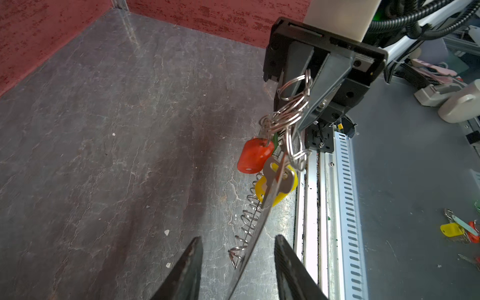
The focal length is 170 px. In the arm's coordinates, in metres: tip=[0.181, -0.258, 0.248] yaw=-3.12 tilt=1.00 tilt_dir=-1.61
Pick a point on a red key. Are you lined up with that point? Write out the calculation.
Red key: at (257, 152)
Spot straight below the gripper: (223, 253)
Offset right in the picture ≈ 0.014 m
Offset up in the picture ≈ 0.053 m
Picture right, in the arm's axes = (cos(yaw), sin(yaw)) = (cos(-3.12), sin(-3.12)) = (-1.000, -0.022)
Picture up, in the arm's axes = (-sin(yaw), cos(yaw)) = (0.022, -1.000)
Move = offset right * picture right + offset up * picture up = 0.014 * (-1.000, -0.022) + 0.053 * (0.022, -1.000) = (-0.013, -0.053) m
New position = tip + move = (0.181, -0.258) + (-0.013, -0.053) = (0.168, -0.311) m
Length of the move = sqrt((-0.013)^2 + (-0.053)^2) = 0.055 m
Lined up (within 0.02 m)? 0.055 >= 0.02, so no
